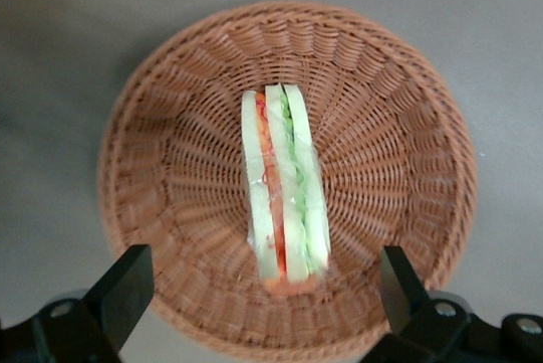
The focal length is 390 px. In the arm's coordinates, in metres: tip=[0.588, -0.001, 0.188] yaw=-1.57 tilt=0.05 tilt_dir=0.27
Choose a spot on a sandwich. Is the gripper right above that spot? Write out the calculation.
Sandwich: at (281, 188)
Spot straight below the gripper: (281, 189)
Offset right in the picture ≈ 0.000 m
Offset up in the picture ≈ 0.001 m
Picture right, in the arm's axes = (cos(yaw), sin(yaw)) = (cos(-1.57), sin(-1.57)) = (0.001, -1.000)
Picture up, in the arm's axes = (-sin(yaw), cos(yaw)) = (1.000, 0.001)
Move = offset right * picture right + offset up * picture up = 0.000 * (0.001, -1.000) + 0.001 * (1.000, 0.001) = (0.001, 0.000) m
Target = tip + move = (0.588, -0.001) + (0.001, 0.000) = (0.589, -0.001) m
Length of the move = sqrt(0.001^2 + 0.000^2) = 0.001 m
Lined up (within 0.02 m)? 0.001 < 0.02, so yes
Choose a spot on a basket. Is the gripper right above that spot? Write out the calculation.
Basket: at (396, 122)
Spot straight below the gripper: (281, 189)
Offset right in the picture ≈ 0.096 m
Offset up in the picture ≈ 0.036 m
Picture right, in the arm's axes = (cos(yaw), sin(yaw)) = (cos(-1.57), sin(-1.57)) = (0.001, -1.000)
Picture up, in the arm's axes = (-sin(yaw), cos(yaw)) = (1.000, 0.001)
Move = offset right * picture right + offset up * picture up = 0.096 * (0.001, -1.000) + 0.036 * (1.000, 0.001) = (0.036, -0.096) m
Target = tip + move = (0.588, -0.001) + (0.036, -0.096) = (0.624, -0.097) m
Length of the move = sqrt(0.036^2 + (-0.096)^2) = 0.103 m
Lined up (within 0.02 m)? 0.103 >= 0.02, so no
